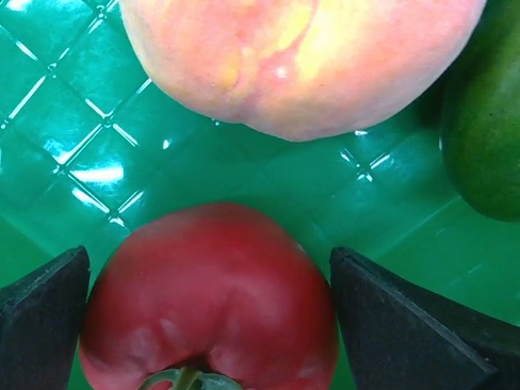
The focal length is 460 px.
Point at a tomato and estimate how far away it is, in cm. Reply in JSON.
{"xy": [212, 319], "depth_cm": 12.1}
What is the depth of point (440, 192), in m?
0.17
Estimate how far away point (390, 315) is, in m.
0.10
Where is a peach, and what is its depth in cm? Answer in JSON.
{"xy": [299, 23], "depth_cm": 8.1}
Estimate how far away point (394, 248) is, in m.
0.18
